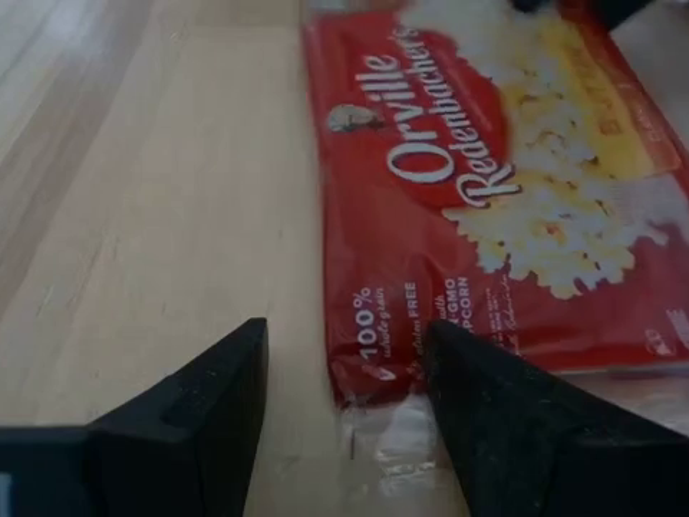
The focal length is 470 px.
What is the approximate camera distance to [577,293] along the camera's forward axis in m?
0.106

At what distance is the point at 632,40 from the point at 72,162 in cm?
20.6

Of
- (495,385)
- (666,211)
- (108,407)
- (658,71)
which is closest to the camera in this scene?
(495,385)

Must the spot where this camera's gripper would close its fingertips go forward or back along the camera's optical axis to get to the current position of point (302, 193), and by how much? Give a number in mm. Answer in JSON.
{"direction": "forward", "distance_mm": 23}

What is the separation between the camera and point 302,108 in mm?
155

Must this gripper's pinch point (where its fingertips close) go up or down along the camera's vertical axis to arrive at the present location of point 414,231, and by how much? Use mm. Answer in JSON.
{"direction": "up", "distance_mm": 27}

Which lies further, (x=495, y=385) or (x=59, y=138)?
(x=59, y=138)

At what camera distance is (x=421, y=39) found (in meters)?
0.153

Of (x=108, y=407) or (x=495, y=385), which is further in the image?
(x=108, y=407)

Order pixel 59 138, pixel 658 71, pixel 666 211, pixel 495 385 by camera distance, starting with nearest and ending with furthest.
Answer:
pixel 495 385 < pixel 666 211 < pixel 59 138 < pixel 658 71

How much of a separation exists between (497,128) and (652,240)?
47mm

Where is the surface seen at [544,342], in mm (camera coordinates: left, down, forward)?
(-42, 18, 101)

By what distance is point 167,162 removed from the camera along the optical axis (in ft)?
0.457

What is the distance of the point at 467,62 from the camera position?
0.147m

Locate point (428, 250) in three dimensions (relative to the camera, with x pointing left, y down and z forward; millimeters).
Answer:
(-20, -2, 112)

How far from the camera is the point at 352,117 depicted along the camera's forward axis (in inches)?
5.35

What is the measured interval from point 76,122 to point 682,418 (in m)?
0.184

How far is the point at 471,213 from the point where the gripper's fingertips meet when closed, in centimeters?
4.3

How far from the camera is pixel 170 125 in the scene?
0.149m

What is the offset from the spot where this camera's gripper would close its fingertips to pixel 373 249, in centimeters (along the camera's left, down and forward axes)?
(-0.5, -2.2, 0.3)

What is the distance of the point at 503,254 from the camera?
0.111m

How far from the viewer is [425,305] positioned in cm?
10.5

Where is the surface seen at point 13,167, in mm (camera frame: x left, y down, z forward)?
(102, -28, 136)

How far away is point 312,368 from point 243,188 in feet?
0.195

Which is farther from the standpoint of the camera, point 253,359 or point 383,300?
point 383,300

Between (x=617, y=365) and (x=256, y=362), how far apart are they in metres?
0.075
